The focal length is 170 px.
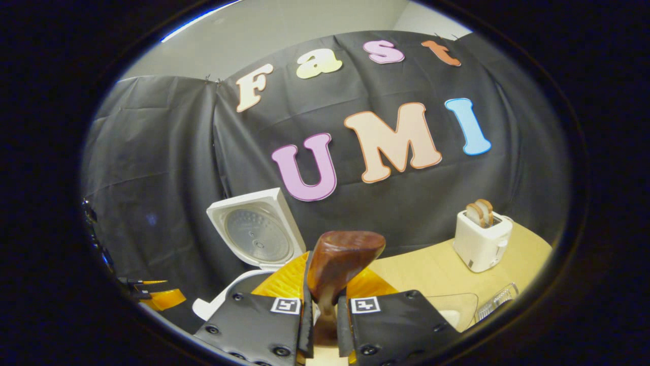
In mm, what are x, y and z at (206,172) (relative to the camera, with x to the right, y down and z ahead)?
(-495, -70, 541)

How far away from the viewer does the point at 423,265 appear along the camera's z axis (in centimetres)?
43.1

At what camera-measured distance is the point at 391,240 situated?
0.636 meters

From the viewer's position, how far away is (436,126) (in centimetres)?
51.8

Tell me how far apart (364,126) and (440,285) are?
69.5 cm

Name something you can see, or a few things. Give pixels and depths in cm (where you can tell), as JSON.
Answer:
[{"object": "wooden spoon", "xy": [339, 265], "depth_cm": 6.6}, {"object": "white toaster", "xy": [481, 240]}]

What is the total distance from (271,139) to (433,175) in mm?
728

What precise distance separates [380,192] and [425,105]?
1.587ft

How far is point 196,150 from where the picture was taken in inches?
20.39

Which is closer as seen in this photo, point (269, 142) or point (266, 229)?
point (266, 229)

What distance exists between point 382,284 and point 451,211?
68.7 cm

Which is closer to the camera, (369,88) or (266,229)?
(266,229)

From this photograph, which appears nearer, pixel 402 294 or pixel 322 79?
pixel 402 294

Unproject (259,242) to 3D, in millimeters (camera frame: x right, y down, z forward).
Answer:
(-161, 150, 348)

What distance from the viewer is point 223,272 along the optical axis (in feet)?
1.973

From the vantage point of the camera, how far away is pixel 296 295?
7.3 cm

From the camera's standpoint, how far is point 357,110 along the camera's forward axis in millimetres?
591

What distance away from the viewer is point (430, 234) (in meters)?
0.585
